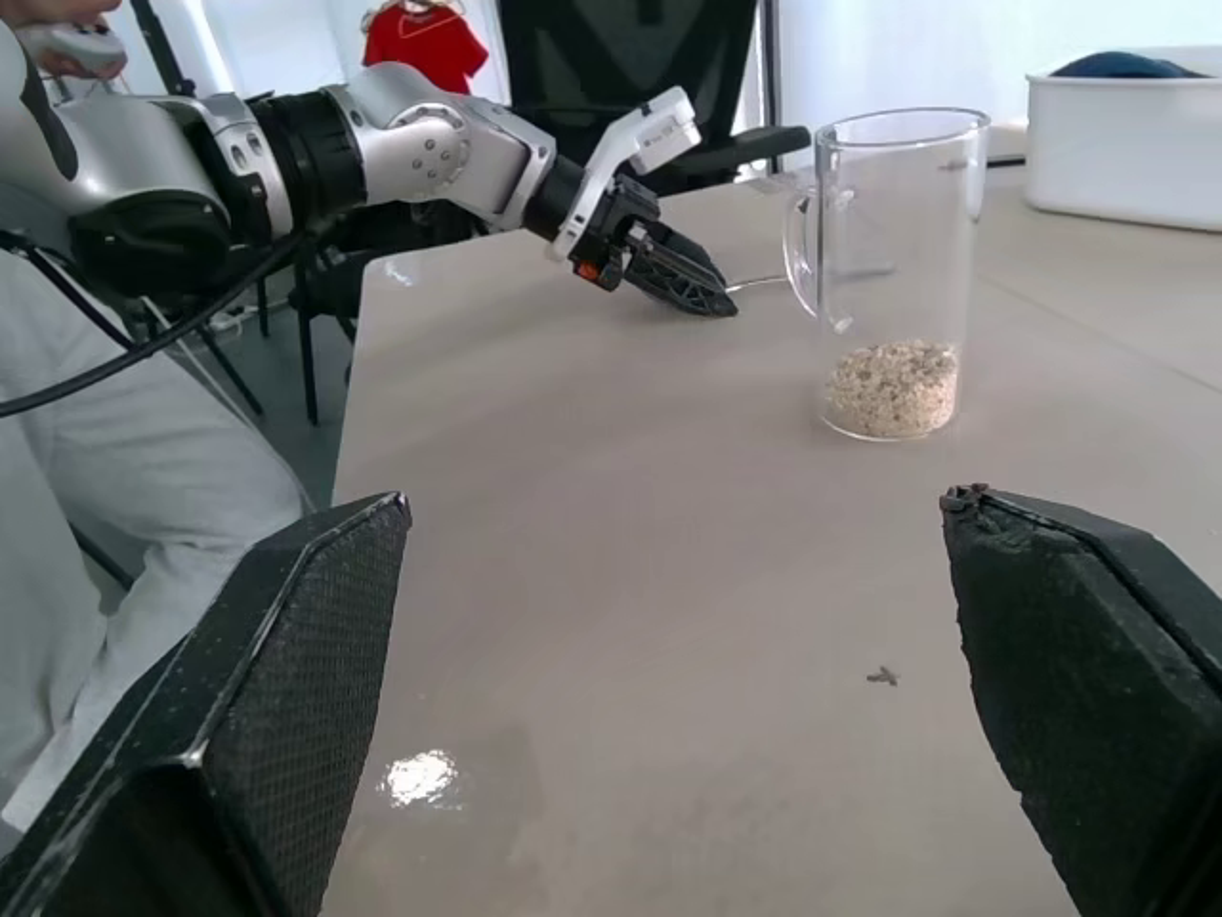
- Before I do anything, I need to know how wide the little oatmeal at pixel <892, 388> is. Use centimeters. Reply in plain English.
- A gripper closing on the little oatmeal at pixel <892, 388> needs an opening of about 5.3 centimetres.
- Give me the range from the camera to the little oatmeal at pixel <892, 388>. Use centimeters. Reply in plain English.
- The range from the camera to the little oatmeal at pixel <892, 388> is 30.7 centimetres.
